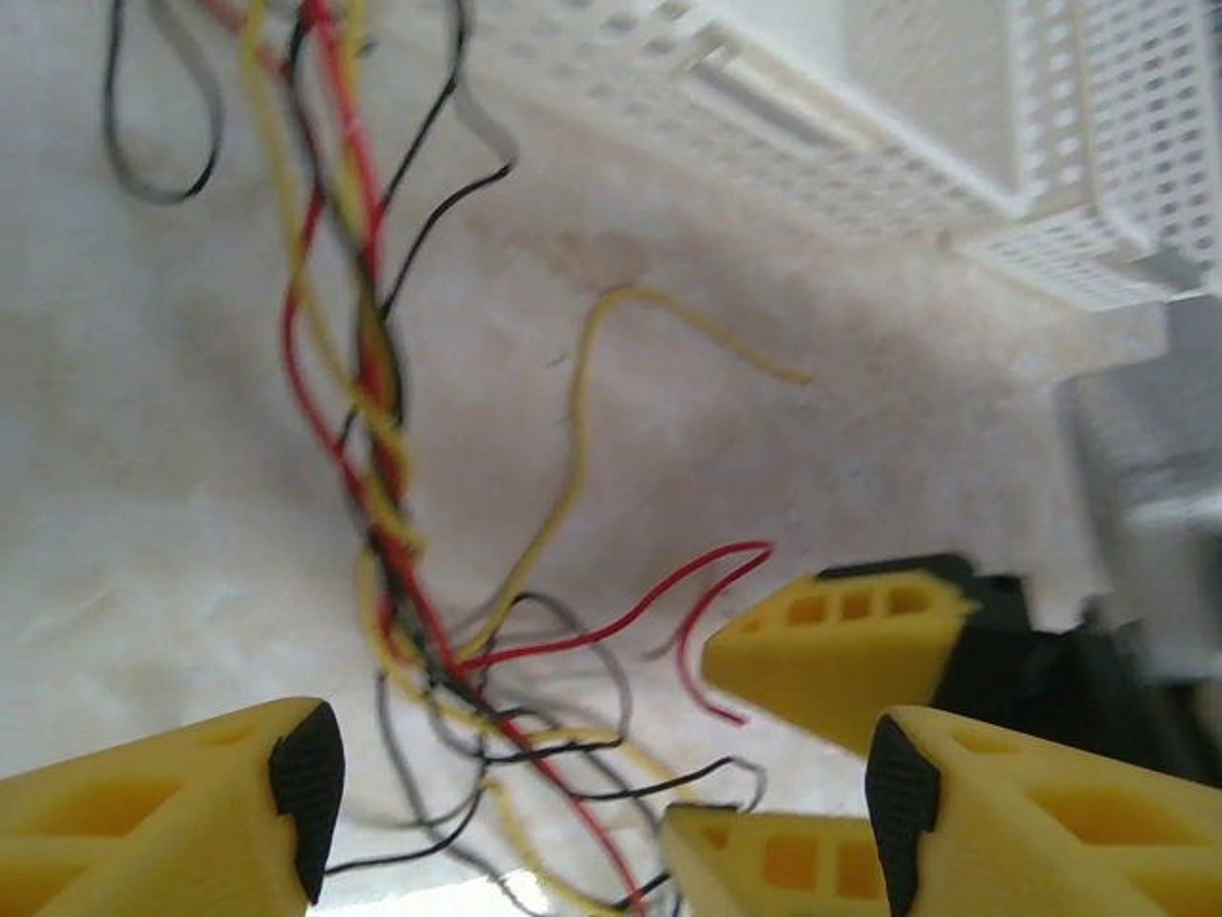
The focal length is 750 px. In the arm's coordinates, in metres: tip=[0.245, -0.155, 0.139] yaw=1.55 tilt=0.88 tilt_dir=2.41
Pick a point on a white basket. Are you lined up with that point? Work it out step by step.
White basket: at (995, 123)
Spot straight below the gripper: (297, 663)
Error right in the image ≈ 0.238 m
Error up in the image ≈ 0.209 m
Image right, in the arm's axes = (cos(yaw), sin(yaw)) = (cos(1.55), sin(1.55)) = (0.021, 1.000)
Image up, in the arm's axes = (-sin(yaw), cos(yaw)) = (-1.000, 0.021)
Move = error right × image right + error up × image up = 0.238 × (0.021, 1.000) + 0.209 × (-1.000, 0.021) = (-0.204, 0.242) m
Goal = tip + move = (0.245, -0.155) + (-0.204, 0.242) = (0.041, 0.087) m
Distance to move = √((-0.204)² + 0.242²) = 0.317 m
Lined up (within 0.02 m)? 0.317 ≥ 0.02, so no
